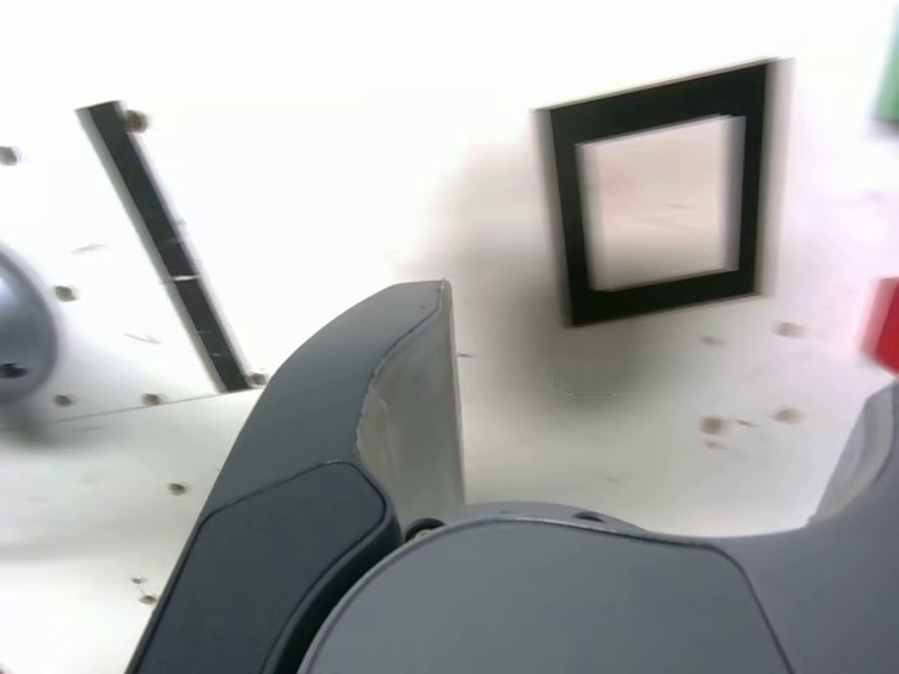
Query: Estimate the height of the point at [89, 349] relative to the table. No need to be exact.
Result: approx. 0 cm
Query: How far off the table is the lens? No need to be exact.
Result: approx. 25 cm
